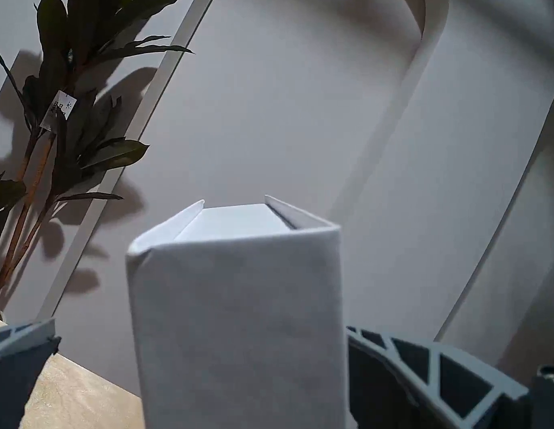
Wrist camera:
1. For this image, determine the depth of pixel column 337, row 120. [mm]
Maybe 1534 millimetres.
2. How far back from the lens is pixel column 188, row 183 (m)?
1.491 metres, roughly.
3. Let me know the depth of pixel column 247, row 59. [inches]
I'd say 58.3 inches.
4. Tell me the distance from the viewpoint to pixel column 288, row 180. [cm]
I'd say 153.0 centimetres.
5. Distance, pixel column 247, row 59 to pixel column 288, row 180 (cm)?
49.1 centimetres or so.
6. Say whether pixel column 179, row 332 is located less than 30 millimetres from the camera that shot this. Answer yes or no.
no
